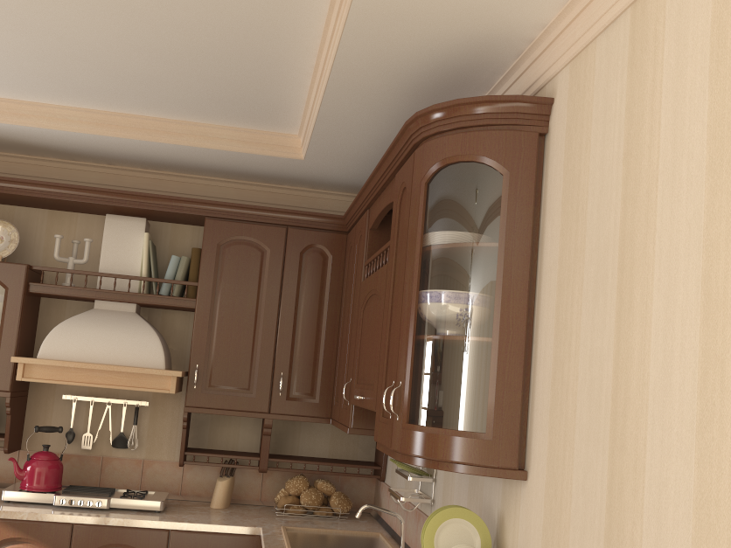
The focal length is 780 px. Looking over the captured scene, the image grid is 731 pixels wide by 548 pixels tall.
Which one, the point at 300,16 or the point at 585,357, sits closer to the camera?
the point at 585,357

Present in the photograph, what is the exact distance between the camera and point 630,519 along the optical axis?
58.5 inches

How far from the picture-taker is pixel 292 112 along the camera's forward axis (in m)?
3.27

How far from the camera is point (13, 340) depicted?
3550mm

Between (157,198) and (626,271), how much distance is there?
2.63 meters

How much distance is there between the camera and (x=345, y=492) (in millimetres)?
3997

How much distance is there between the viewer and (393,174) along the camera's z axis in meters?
2.75

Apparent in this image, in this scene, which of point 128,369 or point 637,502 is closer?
point 637,502

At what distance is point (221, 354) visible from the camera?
370 centimetres

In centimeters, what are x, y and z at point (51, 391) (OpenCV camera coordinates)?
(-158, 59, 384)

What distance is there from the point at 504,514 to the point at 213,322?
1.97 meters

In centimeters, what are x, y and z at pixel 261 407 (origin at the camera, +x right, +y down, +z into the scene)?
(-50, 64, 370)

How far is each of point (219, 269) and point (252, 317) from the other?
11.2 inches

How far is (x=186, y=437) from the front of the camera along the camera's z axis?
3745 millimetres

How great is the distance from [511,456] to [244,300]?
202 cm

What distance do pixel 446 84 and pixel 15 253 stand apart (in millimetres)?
2487

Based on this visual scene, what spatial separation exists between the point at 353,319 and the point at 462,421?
1.35 meters

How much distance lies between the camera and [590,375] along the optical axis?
67.8 inches

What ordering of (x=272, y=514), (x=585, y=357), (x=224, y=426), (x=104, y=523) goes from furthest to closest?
1. (x=224, y=426)
2. (x=272, y=514)
3. (x=104, y=523)
4. (x=585, y=357)

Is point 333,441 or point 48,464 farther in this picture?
point 333,441

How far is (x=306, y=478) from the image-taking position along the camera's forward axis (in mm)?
3789

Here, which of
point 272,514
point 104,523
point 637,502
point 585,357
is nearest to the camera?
point 637,502

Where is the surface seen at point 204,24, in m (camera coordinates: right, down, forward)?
(-0.52, -0.80, 2.50)
